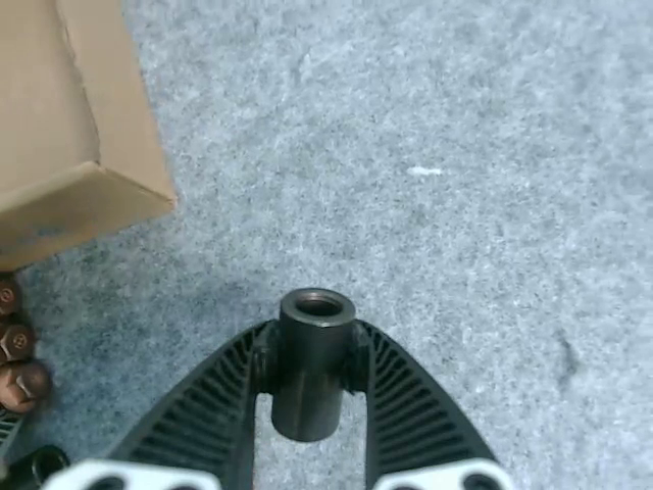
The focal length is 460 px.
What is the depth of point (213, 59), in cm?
19.3
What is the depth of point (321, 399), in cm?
12.0
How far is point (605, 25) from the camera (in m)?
0.177
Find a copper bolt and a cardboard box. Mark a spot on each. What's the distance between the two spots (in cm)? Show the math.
Copper bolt: pixel (26, 383), depth ≈ 17.6 cm
Cardboard box: pixel (85, 173), depth ≈ 13.5 cm
Difference in the image plane ≈ 8.7 cm
Depth difference = 17.6 − 13.5 = 4.1 cm
Total distance = √(difference in the image plane² + depth difference²) = √(8.7² + 4.1²) = 9.6 cm
